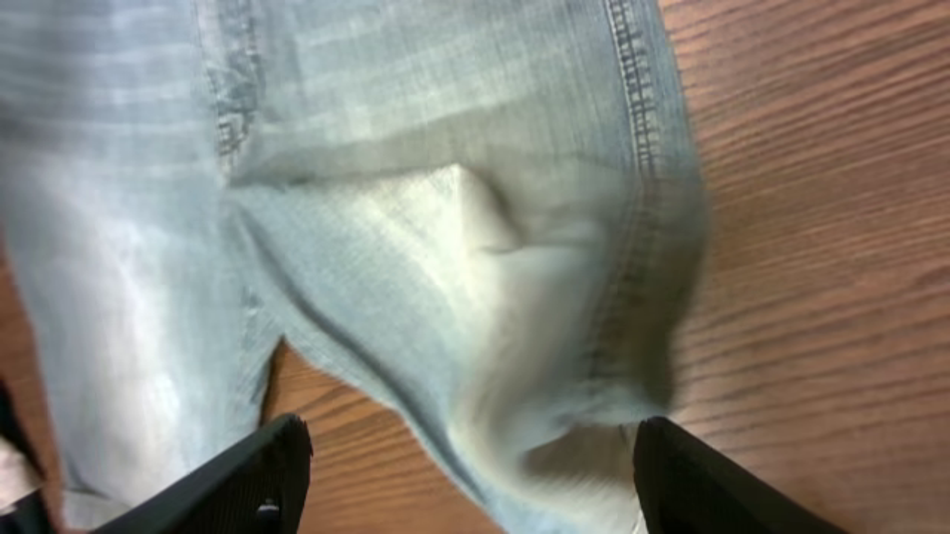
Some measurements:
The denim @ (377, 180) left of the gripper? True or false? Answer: True.
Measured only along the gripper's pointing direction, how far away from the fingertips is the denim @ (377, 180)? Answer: About 18.9 centimeters.
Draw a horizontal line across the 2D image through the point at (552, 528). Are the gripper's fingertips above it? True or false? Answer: True.
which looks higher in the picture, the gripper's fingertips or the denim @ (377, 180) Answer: The denim @ (377, 180).
